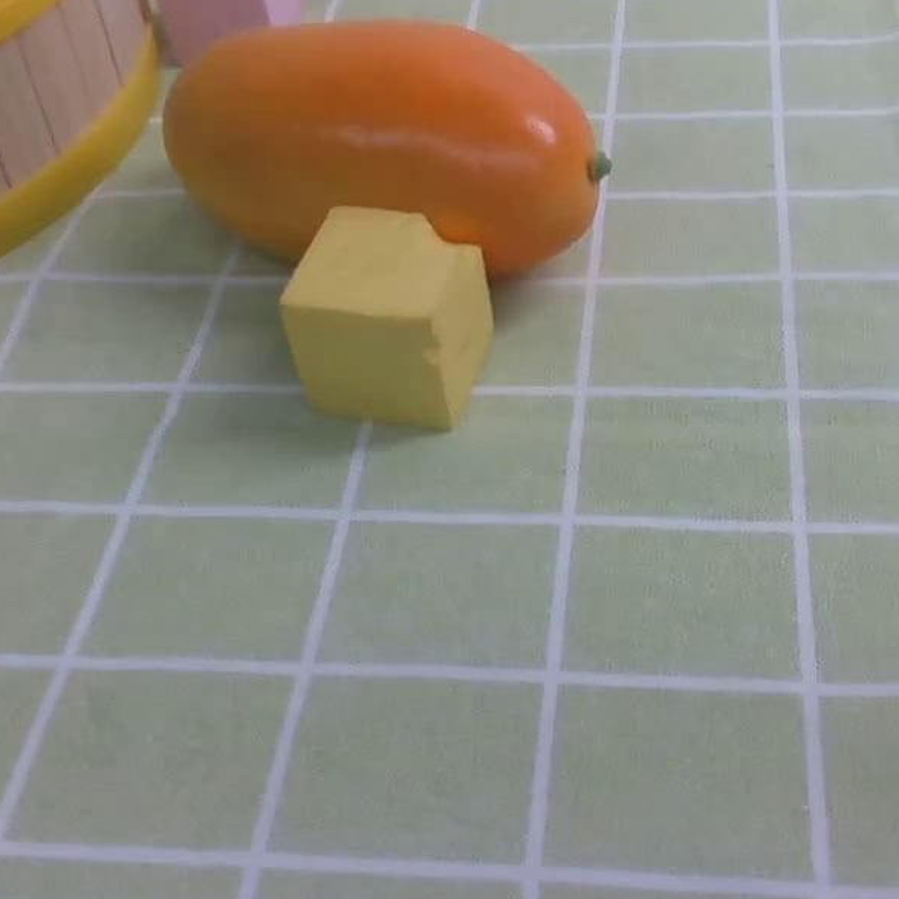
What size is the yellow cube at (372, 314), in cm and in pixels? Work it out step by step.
Actual span ~ 4.9 cm
Edge pixels: (281, 301), (491, 331)
Apparent span = sqrt((491 - 281)**2 + (331 - 301)**2) = 212 px
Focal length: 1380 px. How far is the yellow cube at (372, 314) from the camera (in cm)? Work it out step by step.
Depth = focal length * actual span / apparent span = 1380 * 4.9 / 212 = 31.9 cm
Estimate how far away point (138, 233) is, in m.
0.376
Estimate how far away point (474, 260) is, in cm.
31.1
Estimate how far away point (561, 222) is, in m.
0.320
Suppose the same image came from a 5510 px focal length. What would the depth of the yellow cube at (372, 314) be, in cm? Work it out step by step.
Depth = focal length * actual span / apparent span = 5510 * 4.9 / 212 = 127.4 cm
